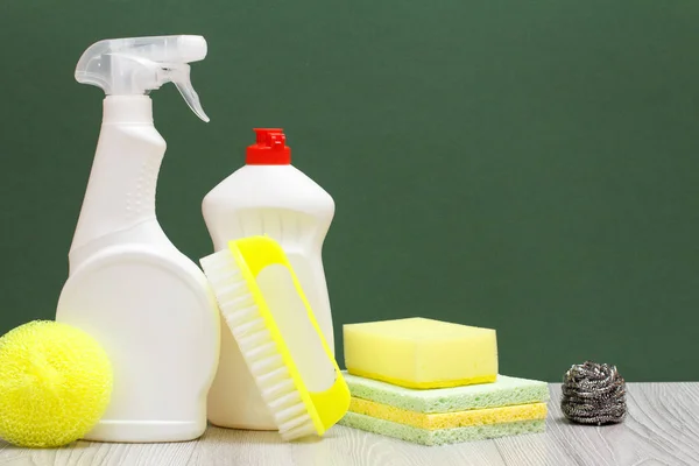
Range to the scrub brush? I need it in cm.

109.6 cm

What is the true 3D distance from the green sponge at (450,396) to the spray nozzle at (143,65)? I need it in cm.

29.8 cm

dist the surface at (652,272) to the yellow sponge at (450,416)? I need it in cm.

34.3 cm

Can you tell how far the spray nozzle is from the camera? I need it in cm.

113.2 cm

I need to know which of the yellow sponge at (450,416) and the surface at (652,272) is farther from the camera.

the surface at (652,272)

What's the straight distance from the scrub brush at (279,337) over to the white plastic bottle at (140,253)? I need it in cm.

10.8 cm

Relative to the camera, is the surface at (608,207) nearer than the green sponge at (450,396)? Yes or no?

no

What distance separates the white plastic bottle at (140,253) from the camera? I need it in cm.

111.8 cm

